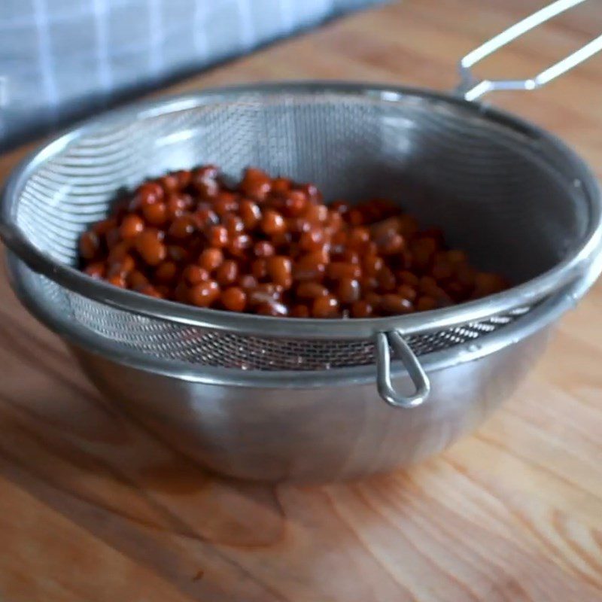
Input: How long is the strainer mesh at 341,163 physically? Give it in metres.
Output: 0.189
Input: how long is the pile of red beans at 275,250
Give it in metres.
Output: 0.134
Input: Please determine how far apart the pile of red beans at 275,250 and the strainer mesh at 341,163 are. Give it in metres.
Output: 0.066
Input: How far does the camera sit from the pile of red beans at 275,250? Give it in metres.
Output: 0.478
